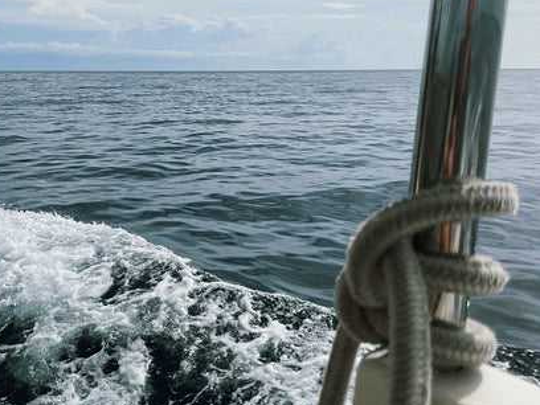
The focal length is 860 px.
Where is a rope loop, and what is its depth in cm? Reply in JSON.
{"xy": [432, 268], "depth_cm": 48.3}
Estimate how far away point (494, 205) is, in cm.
47.1
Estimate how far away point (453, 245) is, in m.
0.50
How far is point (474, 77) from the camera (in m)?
0.50
